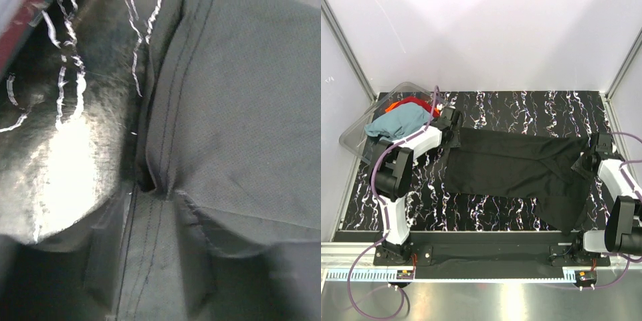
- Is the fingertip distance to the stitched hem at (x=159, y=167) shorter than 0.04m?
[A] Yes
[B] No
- A
